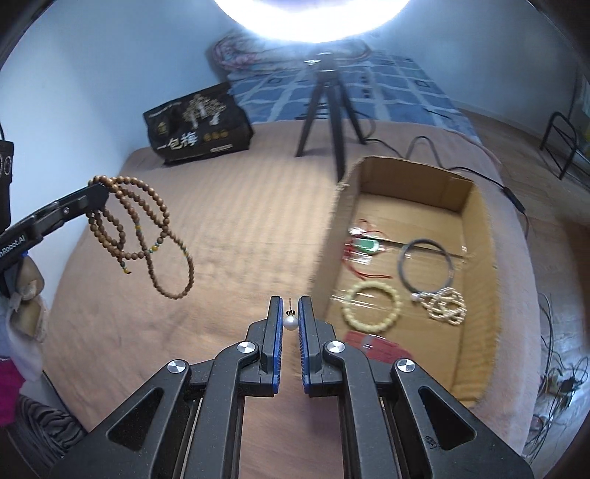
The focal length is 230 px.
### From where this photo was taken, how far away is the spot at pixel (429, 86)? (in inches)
Approximately 22.5 inches.

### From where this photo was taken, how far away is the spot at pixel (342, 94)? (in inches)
Approximately 10.9 inches.

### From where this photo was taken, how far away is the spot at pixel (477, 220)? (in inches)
Approximately 8.0 inches.

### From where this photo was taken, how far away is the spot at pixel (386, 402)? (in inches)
Approximately 2.4 inches.

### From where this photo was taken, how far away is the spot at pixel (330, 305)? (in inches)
Approximately 9.1 inches.

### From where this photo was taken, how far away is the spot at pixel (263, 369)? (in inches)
Approximately 2.8 inches.

